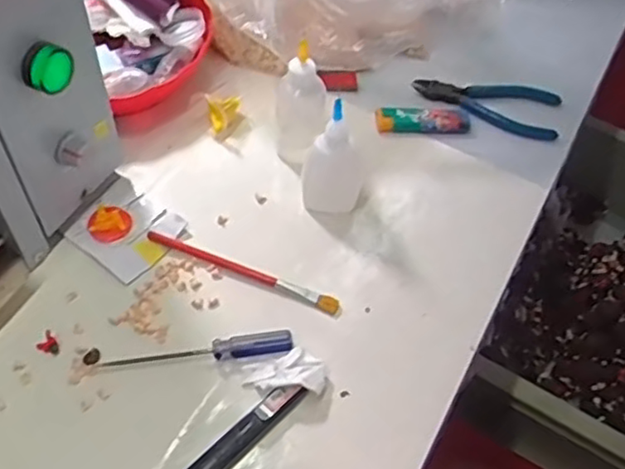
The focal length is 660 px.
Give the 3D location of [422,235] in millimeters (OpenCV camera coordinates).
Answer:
(85, 1, 510)

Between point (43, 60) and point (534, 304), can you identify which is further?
point (534, 304)

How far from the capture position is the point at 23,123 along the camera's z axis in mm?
396

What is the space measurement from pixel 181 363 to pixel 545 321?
468mm

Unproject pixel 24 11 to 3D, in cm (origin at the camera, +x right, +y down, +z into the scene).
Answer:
(-15.7, -12.2, 36.1)

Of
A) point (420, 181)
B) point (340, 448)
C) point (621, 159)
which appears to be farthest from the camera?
point (621, 159)

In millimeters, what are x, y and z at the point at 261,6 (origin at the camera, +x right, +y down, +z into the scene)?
(-37, -166, 480)

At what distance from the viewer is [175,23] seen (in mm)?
573

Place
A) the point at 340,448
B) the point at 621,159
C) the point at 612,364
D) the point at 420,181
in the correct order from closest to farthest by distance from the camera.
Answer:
the point at 340,448 < the point at 420,181 < the point at 612,364 < the point at 621,159

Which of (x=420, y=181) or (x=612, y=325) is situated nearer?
(x=420, y=181)

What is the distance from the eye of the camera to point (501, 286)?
49.6cm

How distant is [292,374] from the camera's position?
16.32 inches

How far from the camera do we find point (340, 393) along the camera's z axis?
0.42 metres

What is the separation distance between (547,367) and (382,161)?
1.144 feet

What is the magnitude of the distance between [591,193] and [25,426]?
2.423 ft

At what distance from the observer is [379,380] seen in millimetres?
433

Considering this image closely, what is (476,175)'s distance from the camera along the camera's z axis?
54.6 centimetres

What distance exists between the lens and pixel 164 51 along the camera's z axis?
561 mm

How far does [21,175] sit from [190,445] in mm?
196

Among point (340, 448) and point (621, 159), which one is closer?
point (340, 448)

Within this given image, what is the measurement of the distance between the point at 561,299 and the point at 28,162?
584 mm

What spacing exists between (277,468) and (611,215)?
66.5 cm

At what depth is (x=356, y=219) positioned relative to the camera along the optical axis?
19.76 inches
